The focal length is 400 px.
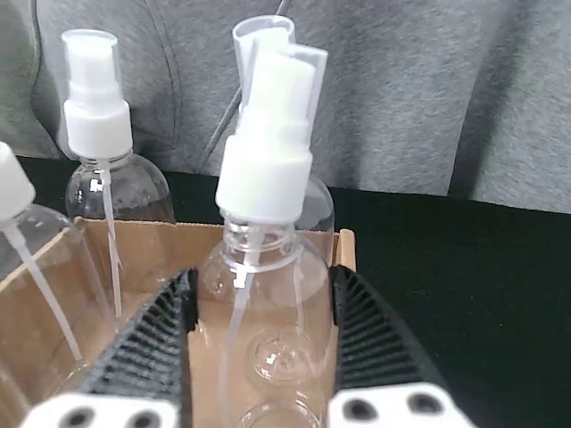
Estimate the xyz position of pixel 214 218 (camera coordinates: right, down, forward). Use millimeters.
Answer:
(-46, 6, 278)

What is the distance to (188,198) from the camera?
0.986ft

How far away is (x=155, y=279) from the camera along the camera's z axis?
21.2cm

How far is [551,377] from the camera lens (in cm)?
18.0

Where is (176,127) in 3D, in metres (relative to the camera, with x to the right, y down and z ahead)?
(-0.086, -0.067, 0.333)

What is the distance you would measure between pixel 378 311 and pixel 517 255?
0.183 metres

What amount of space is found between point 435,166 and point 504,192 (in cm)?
5.5

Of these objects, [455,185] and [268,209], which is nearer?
[268,209]

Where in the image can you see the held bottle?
(266, 357)

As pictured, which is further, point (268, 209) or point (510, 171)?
point (510, 171)

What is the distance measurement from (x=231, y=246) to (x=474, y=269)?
0.175 metres

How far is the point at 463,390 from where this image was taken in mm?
177

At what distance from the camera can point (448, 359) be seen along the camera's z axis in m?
0.189

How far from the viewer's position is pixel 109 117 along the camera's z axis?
5.84 inches

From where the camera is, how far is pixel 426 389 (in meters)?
0.075

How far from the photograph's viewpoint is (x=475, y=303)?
0.213 meters

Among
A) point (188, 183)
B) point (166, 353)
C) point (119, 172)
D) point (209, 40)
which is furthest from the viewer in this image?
point (188, 183)
